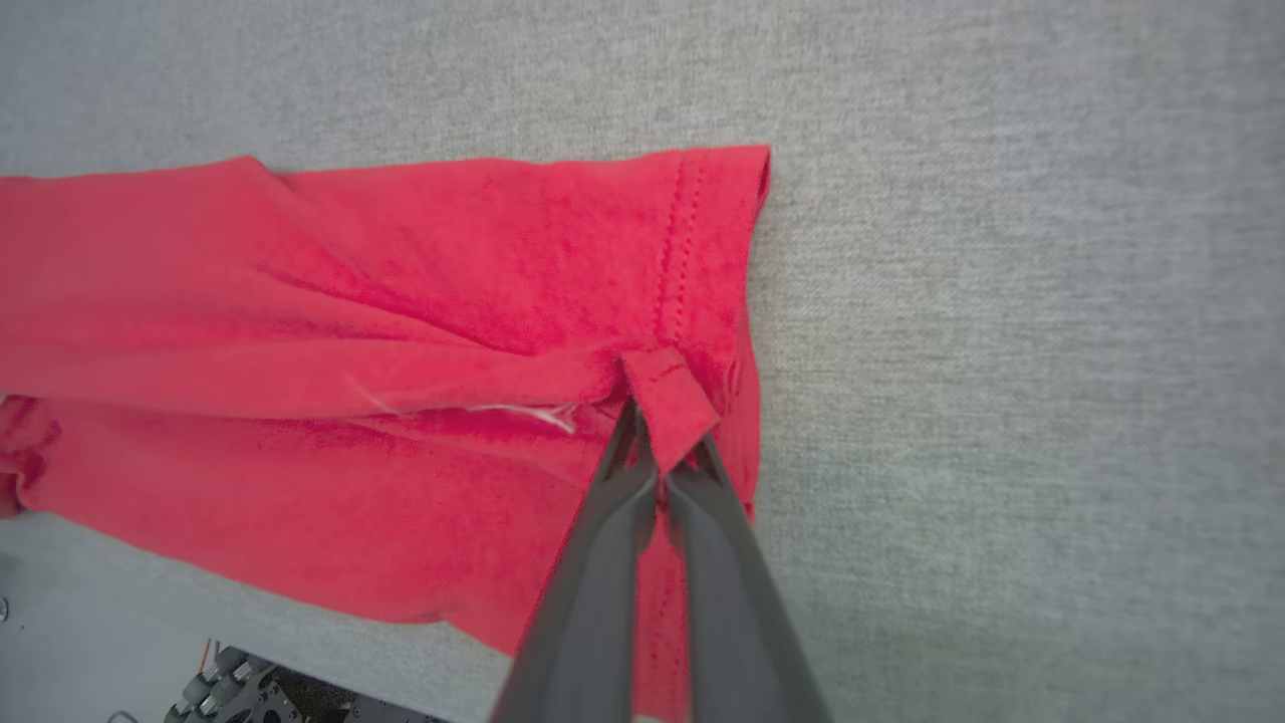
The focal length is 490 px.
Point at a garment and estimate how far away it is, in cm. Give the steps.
Pixel: (327, 354)
Edge pixels: (380, 168), (390, 619)
Size in pixels = √((390 - 380)² + (619 - 168)²) = 451 px
Real size ≈ 12.6 cm
Distance from the camera = focal length · real size / size in pixels = 490 · 12.6 / 451 = 13.7 cm
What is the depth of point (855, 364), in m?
0.104
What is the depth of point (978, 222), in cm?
9.8
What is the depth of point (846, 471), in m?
0.104
